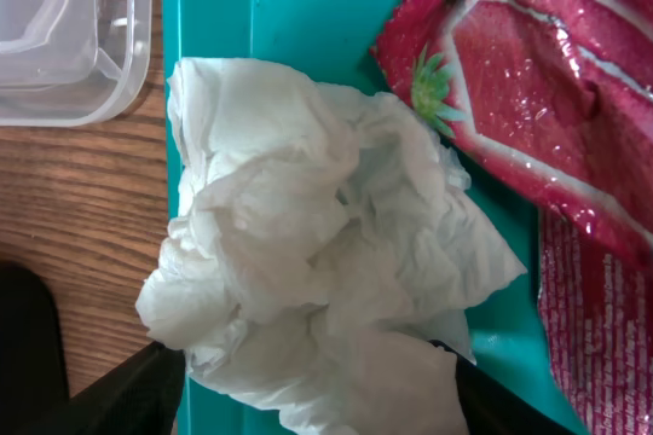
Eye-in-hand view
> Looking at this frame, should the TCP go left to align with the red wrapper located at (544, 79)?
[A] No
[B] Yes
A
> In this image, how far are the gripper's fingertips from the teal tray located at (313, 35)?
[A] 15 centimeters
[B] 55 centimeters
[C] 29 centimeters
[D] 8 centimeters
D
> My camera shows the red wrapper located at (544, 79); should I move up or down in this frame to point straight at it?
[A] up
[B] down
A
